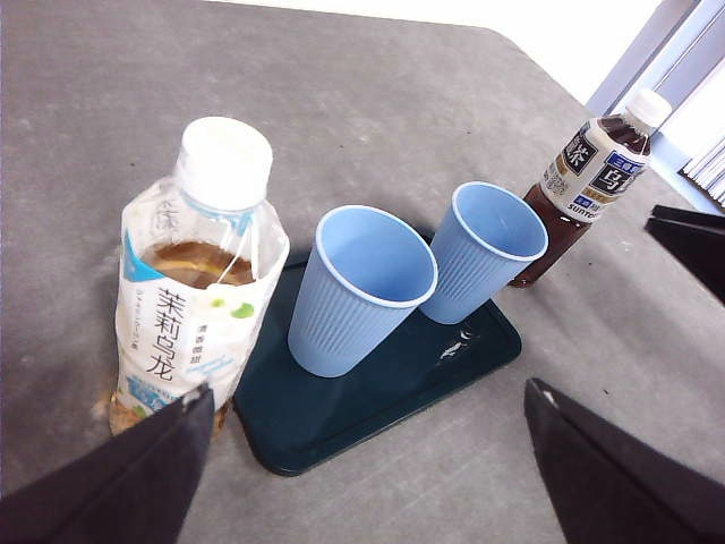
[request] Which way in the image should the white cap seen at <224, 155> be dragged so it ends up nearer the bottle seen at <605, 155>, right or left?
[reply] right
[request] Between the claim that the bottle seen at <605, 155> is further left than the white cap seen at <224, 155> and the claim that the white cap seen at <224, 155> is further left than the bottle seen at <605, 155>, which is mistaken, the first claim or the second claim?
[reply] the first claim
